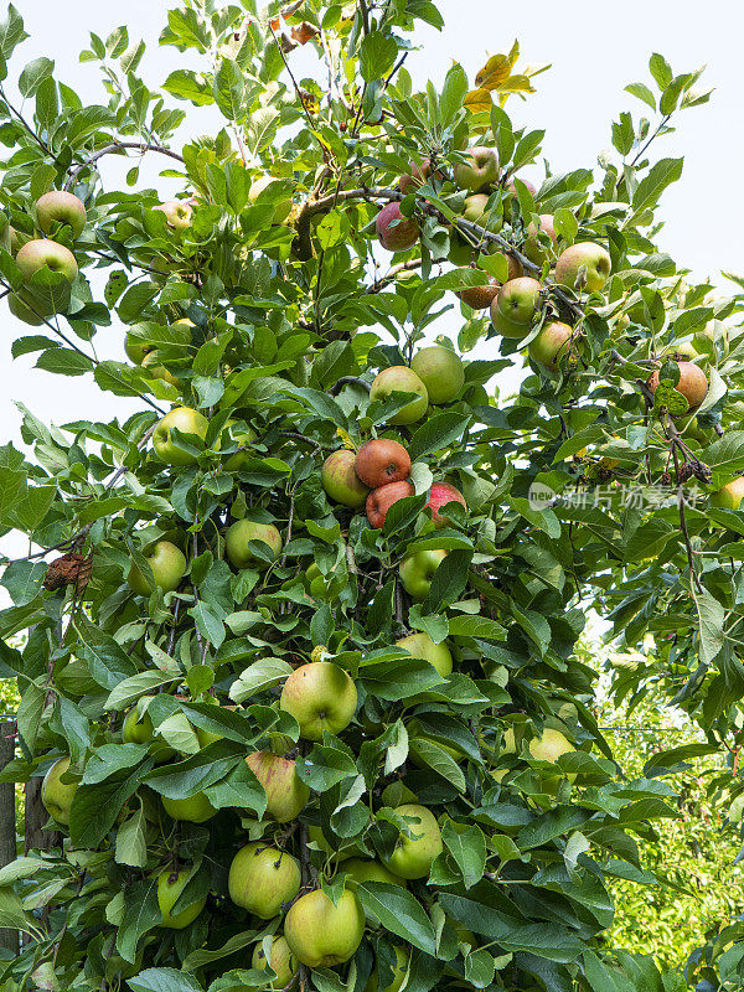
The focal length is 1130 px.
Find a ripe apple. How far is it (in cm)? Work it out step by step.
Pixel: (324, 929)
Opposite edges: (289, 945), (362, 912)
Size in the image = √((362 − 289)² + (945 − 912)²) = 80 px
Actual size ≈ 7.6 cm
Depth = focal length × actual size ÷ size in the image = 1130 × 7.6 ÷ 80 = 107.3 cm
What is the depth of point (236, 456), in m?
1.33
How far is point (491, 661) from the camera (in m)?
1.28
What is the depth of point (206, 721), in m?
1.09
